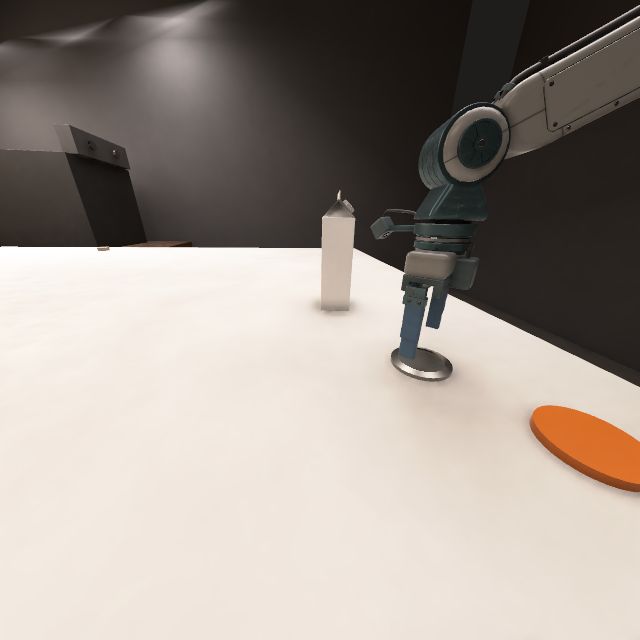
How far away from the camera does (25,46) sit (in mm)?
1989

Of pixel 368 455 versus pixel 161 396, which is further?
pixel 161 396

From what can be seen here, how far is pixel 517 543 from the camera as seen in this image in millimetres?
164

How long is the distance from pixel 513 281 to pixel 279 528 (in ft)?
10.647

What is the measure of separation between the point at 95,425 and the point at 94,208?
2.473 metres

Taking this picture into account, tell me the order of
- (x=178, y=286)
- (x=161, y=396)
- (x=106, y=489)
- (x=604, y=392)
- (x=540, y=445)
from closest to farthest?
1. (x=106, y=489)
2. (x=540, y=445)
3. (x=161, y=396)
4. (x=604, y=392)
5. (x=178, y=286)

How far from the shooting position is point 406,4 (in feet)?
7.009

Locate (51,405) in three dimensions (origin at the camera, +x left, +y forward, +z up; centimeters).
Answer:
(31.7, 27.6, -10.1)

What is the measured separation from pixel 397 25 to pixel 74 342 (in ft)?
11.501

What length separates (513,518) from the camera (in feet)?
0.584

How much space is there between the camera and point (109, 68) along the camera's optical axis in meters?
2.095

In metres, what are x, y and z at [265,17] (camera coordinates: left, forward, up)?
(0.484, 2.073, 2.684)

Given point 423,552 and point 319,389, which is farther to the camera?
point 319,389

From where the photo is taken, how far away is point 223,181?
2.524 m

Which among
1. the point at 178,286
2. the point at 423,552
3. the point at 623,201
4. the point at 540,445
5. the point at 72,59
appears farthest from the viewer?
the point at 72,59

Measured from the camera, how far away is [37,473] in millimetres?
203

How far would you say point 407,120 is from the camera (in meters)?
2.485

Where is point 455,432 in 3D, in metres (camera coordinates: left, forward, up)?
(-0.145, 0.250, -0.120)

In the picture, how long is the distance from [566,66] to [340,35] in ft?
10.197

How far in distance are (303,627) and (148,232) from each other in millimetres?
3371

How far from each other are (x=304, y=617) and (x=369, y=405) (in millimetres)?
179

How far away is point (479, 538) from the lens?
0.166m

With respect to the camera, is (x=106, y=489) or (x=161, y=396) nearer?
(x=106, y=489)
